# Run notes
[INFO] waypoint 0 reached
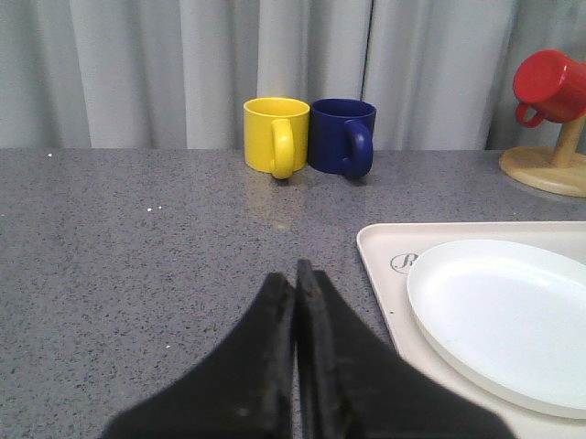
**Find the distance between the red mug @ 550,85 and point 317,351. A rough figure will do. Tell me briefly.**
Best guess: 53 centimeters.

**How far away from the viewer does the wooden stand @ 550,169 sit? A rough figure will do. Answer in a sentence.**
I'd say 61 centimeters.

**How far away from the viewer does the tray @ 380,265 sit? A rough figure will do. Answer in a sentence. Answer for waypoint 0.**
That's 42 centimeters.

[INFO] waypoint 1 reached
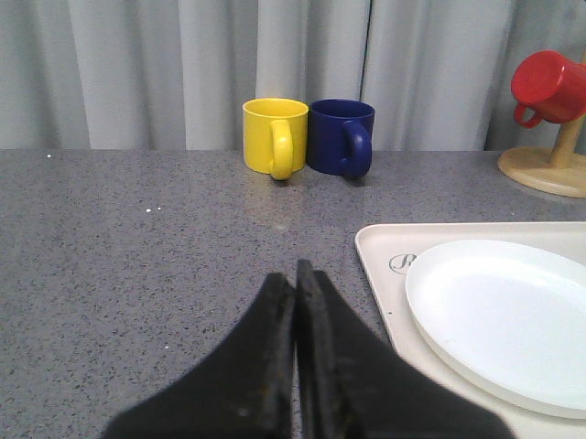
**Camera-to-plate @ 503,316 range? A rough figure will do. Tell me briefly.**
37 centimeters, roughly.

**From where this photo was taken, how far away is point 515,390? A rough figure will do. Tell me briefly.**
28 centimeters or so.

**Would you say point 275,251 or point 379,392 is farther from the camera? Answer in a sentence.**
Point 275,251 sits farther back.

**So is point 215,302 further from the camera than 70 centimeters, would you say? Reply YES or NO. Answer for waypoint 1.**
NO

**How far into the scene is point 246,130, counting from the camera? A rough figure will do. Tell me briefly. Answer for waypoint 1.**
60 centimeters from the camera.

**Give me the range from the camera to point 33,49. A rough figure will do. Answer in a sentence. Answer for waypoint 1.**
The camera is 62 centimeters from point 33,49.

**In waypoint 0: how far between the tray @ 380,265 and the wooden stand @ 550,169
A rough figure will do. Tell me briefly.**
~34 centimeters

